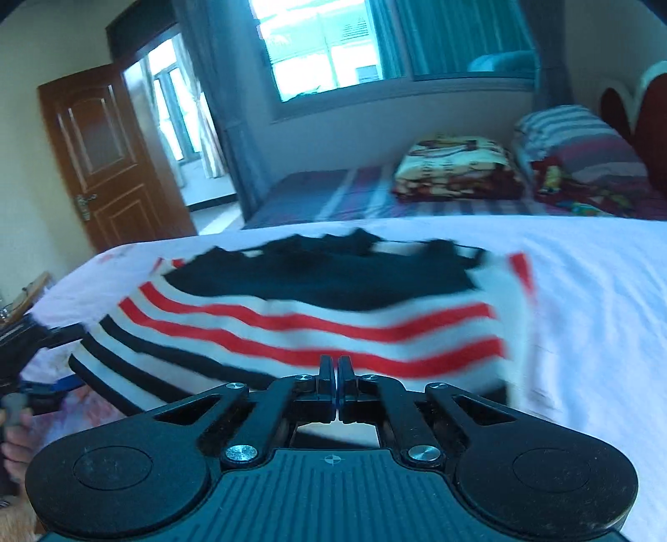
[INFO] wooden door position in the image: <104, 158>
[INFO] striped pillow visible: yes
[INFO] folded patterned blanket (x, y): <459, 166>
